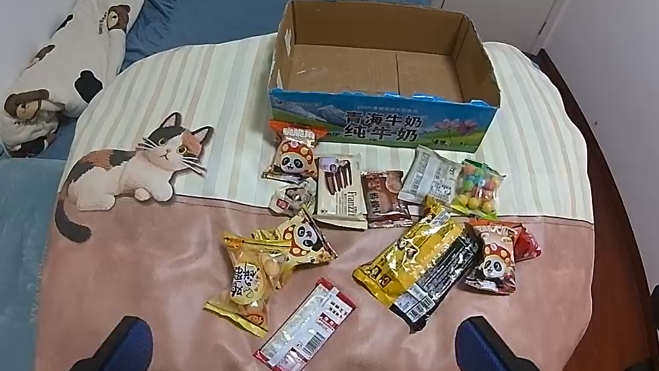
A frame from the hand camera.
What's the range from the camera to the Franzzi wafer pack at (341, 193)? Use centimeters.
approx. 54 cm
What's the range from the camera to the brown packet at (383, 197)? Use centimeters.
approx. 54 cm
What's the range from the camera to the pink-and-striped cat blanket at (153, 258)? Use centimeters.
approx. 49 cm
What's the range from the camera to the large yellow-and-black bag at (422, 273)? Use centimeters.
approx. 50 cm
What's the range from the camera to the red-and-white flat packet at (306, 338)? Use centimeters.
approx. 48 cm
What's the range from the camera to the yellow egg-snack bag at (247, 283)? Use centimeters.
approx. 48 cm
